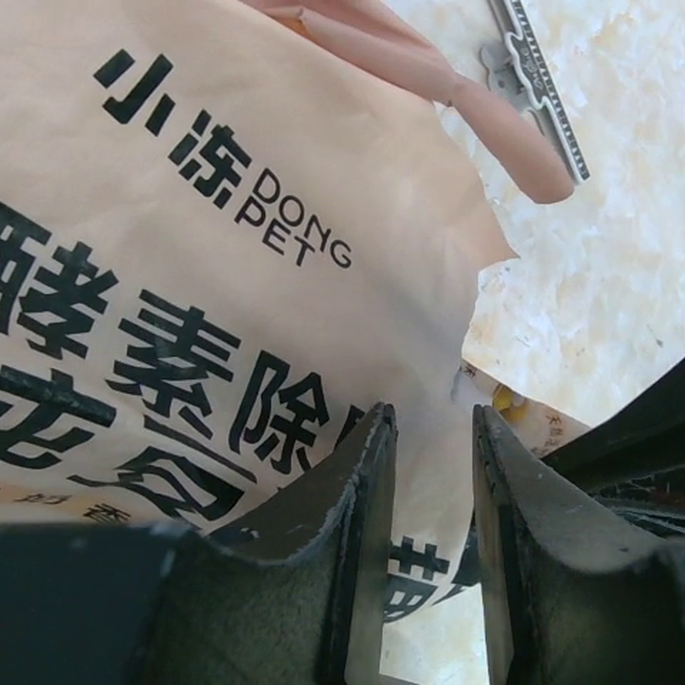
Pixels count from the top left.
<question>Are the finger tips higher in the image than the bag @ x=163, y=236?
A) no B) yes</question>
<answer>A</answer>
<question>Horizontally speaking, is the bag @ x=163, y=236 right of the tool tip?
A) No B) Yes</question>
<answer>A</answer>
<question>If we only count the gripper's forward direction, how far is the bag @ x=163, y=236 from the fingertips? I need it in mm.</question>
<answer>10 mm.</answer>
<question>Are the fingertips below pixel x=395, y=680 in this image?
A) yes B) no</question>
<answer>B</answer>
